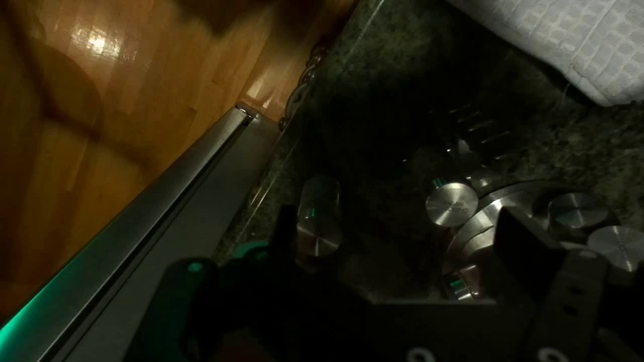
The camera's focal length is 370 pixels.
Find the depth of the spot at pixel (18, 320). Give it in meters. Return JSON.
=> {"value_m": 0.418}
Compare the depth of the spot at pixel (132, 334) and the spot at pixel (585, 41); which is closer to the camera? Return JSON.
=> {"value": "spot at pixel (585, 41)"}
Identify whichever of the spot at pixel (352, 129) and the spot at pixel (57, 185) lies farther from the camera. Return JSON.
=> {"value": "spot at pixel (57, 185)"}
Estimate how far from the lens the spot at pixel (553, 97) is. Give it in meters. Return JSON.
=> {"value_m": 0.353}
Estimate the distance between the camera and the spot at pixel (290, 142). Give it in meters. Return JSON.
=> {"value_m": 0.385}
